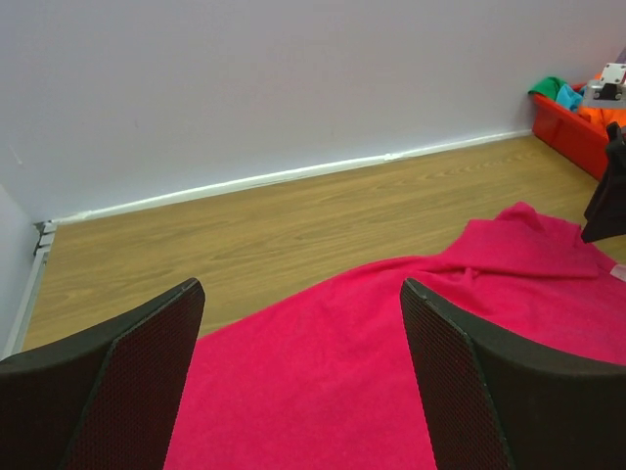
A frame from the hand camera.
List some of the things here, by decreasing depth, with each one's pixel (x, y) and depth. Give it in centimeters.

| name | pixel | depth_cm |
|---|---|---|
| green cloth | [550, 86] | 69.6 |
| red plastic bin | [584, 144] | 64.0 |
| pink cloth | [321, 377] | 40.7 |

